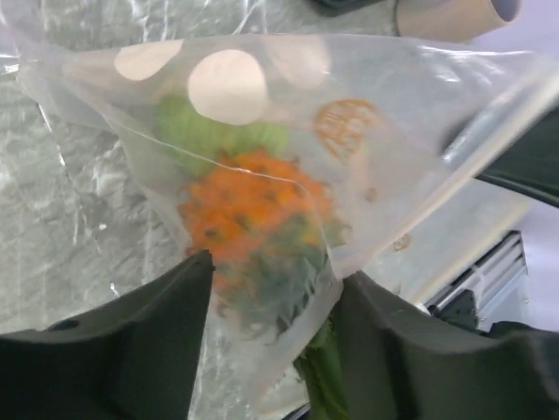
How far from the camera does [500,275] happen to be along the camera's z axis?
637mm

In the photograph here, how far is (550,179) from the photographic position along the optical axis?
0.114m

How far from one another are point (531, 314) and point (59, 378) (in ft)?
2.858

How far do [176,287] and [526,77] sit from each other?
11.9 cm

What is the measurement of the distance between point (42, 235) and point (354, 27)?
0.386 metres

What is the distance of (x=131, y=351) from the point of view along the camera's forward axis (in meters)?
0.074

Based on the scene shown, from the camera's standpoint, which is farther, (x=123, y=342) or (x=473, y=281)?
(x=473, y=281)

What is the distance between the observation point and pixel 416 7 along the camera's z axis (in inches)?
17.59

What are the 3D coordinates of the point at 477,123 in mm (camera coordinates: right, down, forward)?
(62, -27, 113)

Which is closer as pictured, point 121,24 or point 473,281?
point 121,24

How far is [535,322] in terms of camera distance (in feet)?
2.346

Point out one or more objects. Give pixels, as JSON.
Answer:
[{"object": "light-green fruit", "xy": [188, 130]}, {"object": "dark-green leafy tuft", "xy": [287, 281]}, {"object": "pale strip", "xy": [300, 333]}]

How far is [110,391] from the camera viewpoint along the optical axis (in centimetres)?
6.6

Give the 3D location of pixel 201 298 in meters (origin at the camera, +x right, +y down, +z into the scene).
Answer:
(-0.028, 0.032, 0.133)

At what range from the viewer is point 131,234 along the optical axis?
29.9cm

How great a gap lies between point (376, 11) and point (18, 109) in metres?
0.400

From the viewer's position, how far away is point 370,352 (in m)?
0.081

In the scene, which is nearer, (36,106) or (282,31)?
(36,106)
